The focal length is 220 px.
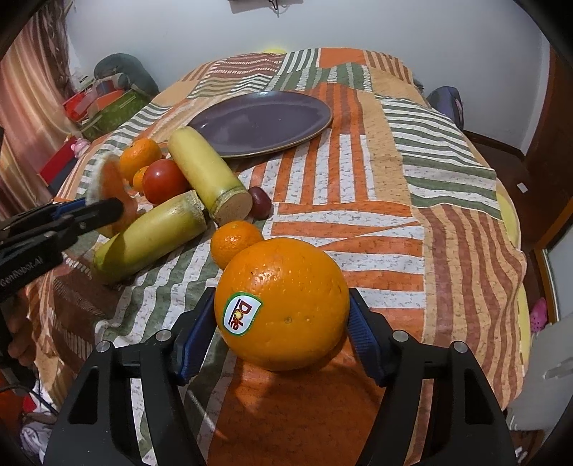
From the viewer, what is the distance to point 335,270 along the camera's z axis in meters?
0.10

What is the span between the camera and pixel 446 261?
0.404 feet

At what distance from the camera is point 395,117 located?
0.24m

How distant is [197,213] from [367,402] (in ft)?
0.54

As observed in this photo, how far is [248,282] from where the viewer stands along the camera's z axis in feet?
0.28

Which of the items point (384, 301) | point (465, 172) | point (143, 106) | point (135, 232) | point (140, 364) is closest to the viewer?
point (140, 364)

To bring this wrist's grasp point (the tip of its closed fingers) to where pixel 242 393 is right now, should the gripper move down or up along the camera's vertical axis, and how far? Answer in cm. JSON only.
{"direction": "down", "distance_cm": 4.5}

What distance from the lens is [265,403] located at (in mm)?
90

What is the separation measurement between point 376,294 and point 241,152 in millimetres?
173

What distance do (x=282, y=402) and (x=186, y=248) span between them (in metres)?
0.13

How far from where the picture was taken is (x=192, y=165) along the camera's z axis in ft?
0.56

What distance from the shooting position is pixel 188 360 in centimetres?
6.5

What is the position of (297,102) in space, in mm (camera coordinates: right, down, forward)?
(25, -195, 278)

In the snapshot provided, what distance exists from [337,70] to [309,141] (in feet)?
0.91

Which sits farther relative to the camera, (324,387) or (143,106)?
(143,106)

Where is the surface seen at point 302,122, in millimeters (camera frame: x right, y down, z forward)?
(28, -144, 250)

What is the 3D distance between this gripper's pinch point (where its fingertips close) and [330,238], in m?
0.06

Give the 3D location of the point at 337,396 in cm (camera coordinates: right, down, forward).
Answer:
(3.0, 8.4, 9.2)

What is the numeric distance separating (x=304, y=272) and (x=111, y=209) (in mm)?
134

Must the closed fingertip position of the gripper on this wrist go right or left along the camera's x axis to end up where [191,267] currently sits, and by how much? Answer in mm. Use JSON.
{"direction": "left", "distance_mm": 67}

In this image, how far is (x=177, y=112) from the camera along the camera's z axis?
0.35 m

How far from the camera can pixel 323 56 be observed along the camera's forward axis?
41.5 centimetres

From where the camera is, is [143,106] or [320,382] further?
[143,106]

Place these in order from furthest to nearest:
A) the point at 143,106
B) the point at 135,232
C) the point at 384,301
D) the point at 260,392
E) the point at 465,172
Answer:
the point at 143,106 → the point at 465,172 → the point at 135,232 → the point at 384,301 → the point at 260,392

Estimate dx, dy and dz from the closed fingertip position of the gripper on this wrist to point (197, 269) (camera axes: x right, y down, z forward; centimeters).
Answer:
(-6.2, -1.4, 2.5)

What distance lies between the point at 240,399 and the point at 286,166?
195 mm

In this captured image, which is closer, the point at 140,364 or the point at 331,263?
the point at 140,364
